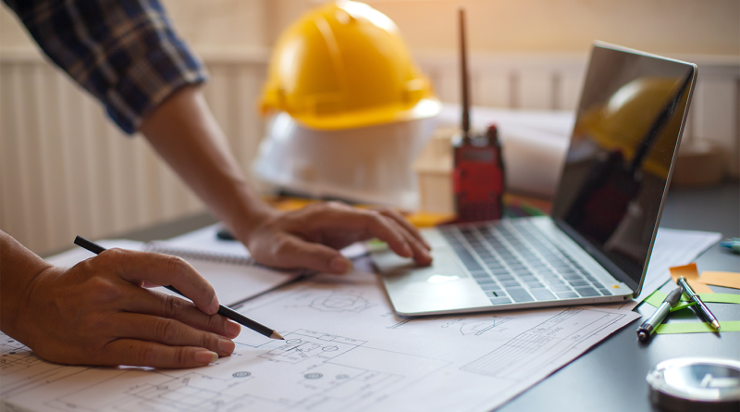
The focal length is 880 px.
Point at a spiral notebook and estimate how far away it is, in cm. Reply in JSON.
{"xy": [205, 261], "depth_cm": 90.6}
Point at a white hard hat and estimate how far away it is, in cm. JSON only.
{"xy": [344, 160], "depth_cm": 119.4}
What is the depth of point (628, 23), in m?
1.38
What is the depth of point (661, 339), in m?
0.67
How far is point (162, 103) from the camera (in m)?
0.99
